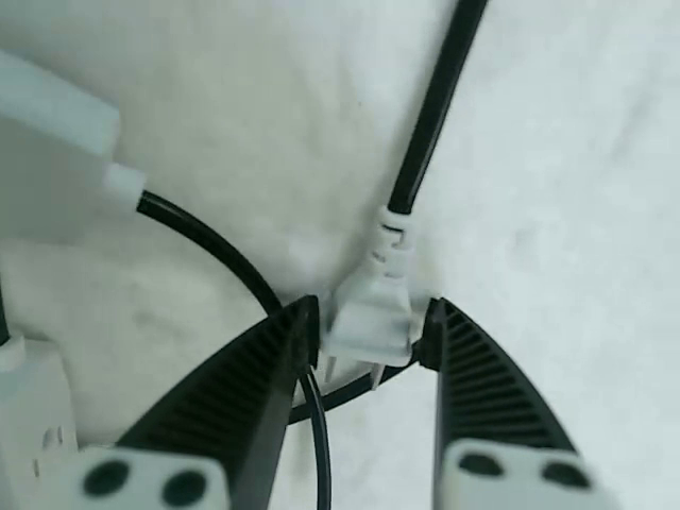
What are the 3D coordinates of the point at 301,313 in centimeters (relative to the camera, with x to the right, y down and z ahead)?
(-1.3, 1.5, 11.9)

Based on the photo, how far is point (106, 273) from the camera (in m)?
0.123

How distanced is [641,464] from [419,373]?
0.089 meters

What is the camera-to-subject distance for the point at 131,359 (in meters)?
0.139

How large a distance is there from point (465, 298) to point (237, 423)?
0.065 meters

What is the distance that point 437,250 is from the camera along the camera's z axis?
116mm

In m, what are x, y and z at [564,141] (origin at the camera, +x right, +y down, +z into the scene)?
(0.045, -0.024, 0.101)

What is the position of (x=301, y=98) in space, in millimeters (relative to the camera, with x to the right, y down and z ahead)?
(-10, -31, 96)

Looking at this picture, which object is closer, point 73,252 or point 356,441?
point 73,252

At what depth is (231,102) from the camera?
0.097 m

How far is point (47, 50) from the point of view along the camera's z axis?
0.092 m

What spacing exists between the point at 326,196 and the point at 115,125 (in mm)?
45

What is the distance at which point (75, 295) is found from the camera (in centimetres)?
12.6

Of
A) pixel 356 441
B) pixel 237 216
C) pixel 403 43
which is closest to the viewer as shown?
pixel 403 43

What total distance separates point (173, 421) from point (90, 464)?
16 millimetres

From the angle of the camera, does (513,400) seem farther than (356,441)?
No

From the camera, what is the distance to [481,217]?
111 mm

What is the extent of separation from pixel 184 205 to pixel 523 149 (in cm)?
7.6

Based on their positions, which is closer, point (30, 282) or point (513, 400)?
point (513, 400)

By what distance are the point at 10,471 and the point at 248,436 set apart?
83 millimetres

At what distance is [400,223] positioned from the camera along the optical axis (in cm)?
11.1

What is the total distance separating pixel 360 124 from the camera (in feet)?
0.324

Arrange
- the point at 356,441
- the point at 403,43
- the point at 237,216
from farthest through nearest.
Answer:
the point at 356,441
the point at 237,216
the point at 403,43
